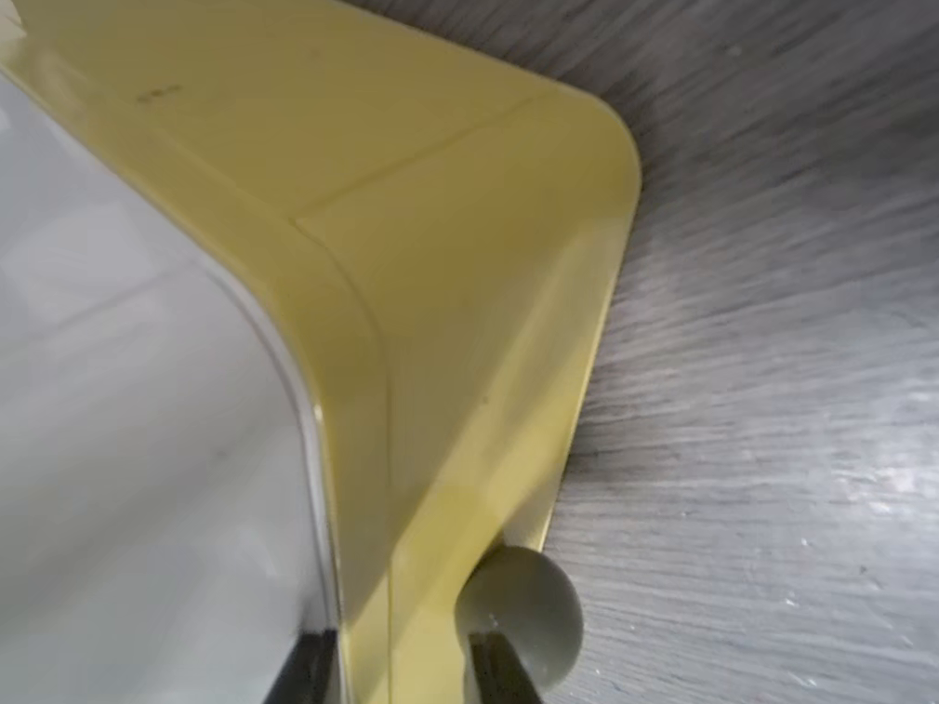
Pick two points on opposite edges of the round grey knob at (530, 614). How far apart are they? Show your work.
Real span ≈ 2.6 cm
Edge pixels: (472, 574), (581, 649)
Span in pixels = √((581 - 472)² + (649 - 574)²) = 132 px
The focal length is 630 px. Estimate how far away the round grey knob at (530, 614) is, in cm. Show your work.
Depth = focal length × real span / span in pixels = 630 × 2.6 / 132 = 12.4 cm
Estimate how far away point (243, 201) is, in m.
0.079
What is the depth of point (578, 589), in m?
0.177
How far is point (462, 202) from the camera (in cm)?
8.4
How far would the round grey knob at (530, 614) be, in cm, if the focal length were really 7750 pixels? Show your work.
Depth = focal length × real span / span in pixels = 7750 × 2.6 / 132 = 152.7 cm
